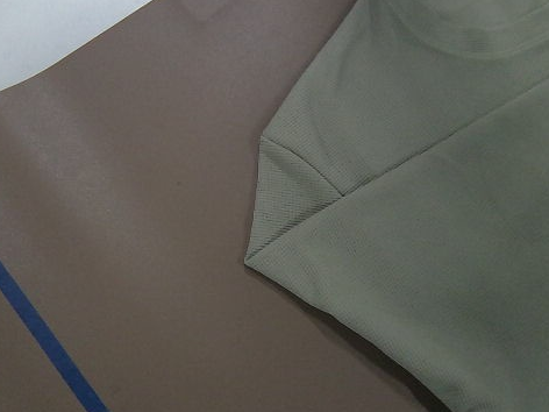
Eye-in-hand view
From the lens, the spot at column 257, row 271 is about 0.34m away.
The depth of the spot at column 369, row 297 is 0.35m.
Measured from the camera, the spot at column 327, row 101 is 0.37m away.
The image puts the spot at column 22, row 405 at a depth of 0.31m.
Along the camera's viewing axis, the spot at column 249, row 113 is 0.37m out.
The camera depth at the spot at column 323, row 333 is 0.34m.
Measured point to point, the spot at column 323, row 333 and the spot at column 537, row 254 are 0.15m apart.
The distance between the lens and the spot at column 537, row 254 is 0.37m.
